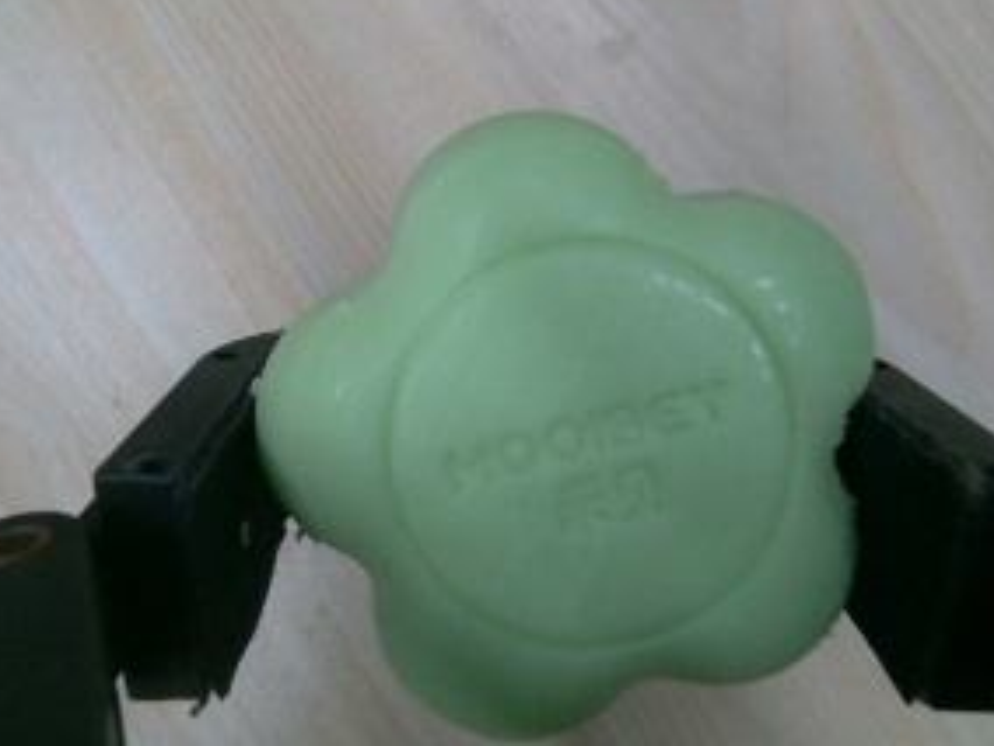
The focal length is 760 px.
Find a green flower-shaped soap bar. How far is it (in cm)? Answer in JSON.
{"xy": [551, 408], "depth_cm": 6.7}
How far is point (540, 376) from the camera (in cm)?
6.6
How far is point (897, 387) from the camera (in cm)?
8.1
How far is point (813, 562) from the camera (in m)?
0.074
